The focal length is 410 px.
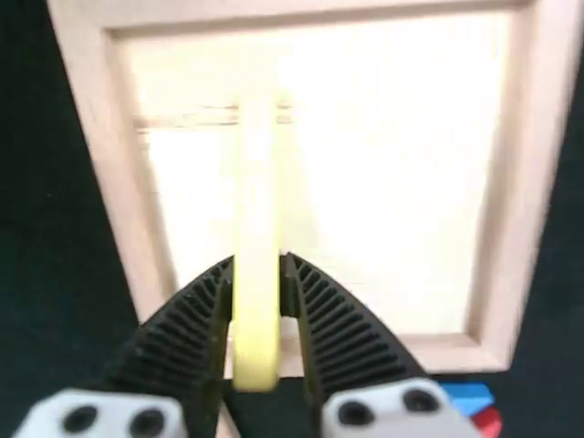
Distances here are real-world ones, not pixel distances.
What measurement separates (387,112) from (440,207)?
33 millimetres

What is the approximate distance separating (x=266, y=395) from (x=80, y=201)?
100 mm

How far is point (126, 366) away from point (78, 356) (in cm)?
8.0

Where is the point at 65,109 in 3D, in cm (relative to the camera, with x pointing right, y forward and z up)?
(-6.0, 11.3, 2.8)

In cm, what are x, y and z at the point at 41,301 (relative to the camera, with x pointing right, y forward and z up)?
(-8.2, 14.0, -3.0)

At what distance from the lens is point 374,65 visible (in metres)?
0.109

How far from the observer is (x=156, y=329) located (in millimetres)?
95

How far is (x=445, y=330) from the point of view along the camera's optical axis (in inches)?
5.62

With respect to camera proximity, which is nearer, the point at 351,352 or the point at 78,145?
the point at 351,352

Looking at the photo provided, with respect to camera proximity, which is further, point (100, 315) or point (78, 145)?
point (100, 315)

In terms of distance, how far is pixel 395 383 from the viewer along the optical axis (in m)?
0.080

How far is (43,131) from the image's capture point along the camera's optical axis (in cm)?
11.5

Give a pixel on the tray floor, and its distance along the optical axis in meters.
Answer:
(383, 182), 0.121 meters

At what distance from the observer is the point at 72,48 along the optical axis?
0.104m

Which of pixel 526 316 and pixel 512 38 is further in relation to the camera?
pixel 526 316

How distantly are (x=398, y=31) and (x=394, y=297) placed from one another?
80mm

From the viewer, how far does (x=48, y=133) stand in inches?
4.55

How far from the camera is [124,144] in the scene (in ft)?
0.382
